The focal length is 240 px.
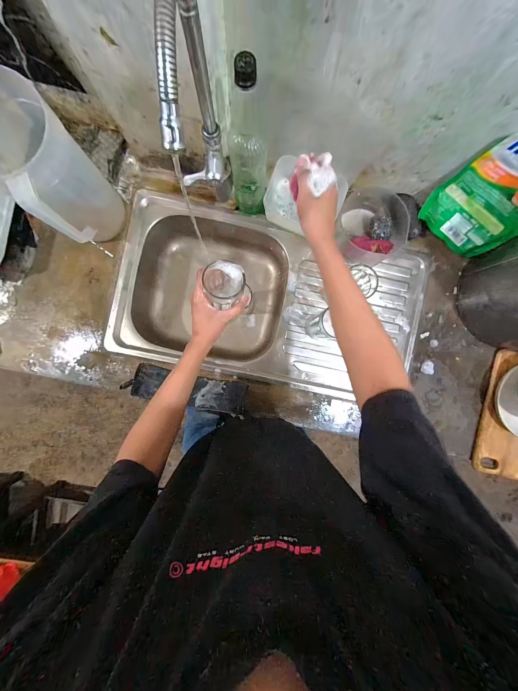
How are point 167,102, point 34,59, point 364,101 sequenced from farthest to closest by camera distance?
point 34,59 > point 364,101 > point 167,102

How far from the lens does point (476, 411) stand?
24.44 inches

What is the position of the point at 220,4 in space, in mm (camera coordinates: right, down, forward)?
(-52, -454, 320)

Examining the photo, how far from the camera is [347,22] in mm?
315

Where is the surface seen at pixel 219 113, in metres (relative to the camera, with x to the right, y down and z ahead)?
(-0.070, -0.409, 0.423)

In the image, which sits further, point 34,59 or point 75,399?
point 75,399

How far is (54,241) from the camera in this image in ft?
1.888

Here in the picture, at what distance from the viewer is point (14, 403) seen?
134.4cm

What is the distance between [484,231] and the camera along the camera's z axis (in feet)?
1.764

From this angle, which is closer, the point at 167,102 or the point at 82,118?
the point at 167,102

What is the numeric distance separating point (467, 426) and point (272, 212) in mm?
739

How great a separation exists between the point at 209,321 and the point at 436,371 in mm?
586

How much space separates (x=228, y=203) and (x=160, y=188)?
0.172m

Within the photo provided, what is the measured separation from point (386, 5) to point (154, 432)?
64.2cm

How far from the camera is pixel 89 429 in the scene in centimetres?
143.1

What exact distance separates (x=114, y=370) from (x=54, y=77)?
605 mm

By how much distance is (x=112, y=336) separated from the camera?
579 millimetres

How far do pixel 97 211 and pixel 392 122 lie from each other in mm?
619

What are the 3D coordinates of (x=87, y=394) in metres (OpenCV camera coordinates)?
(-1.003, 0.288, 1.405)

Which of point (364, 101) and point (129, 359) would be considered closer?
point (364, 101)

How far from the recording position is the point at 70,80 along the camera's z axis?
1.563ft

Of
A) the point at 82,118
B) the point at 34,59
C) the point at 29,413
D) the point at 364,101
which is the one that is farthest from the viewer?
the point at 29,413

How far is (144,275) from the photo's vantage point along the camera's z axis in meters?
0.609
